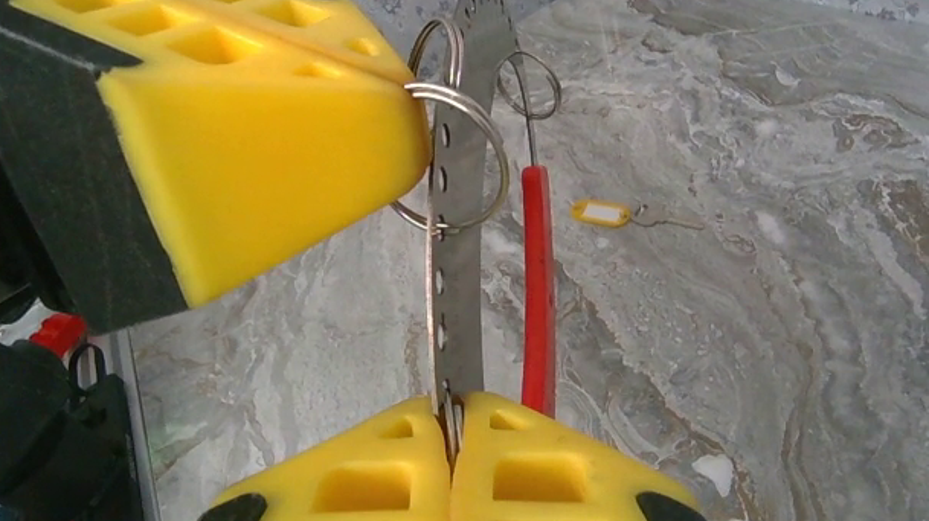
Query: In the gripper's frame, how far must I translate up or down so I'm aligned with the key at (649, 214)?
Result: down by 12.9 centimeters
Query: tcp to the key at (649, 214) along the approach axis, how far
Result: 33.7 centimeters
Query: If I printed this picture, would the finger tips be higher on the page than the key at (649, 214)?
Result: no
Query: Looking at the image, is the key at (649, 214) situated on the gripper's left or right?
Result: right
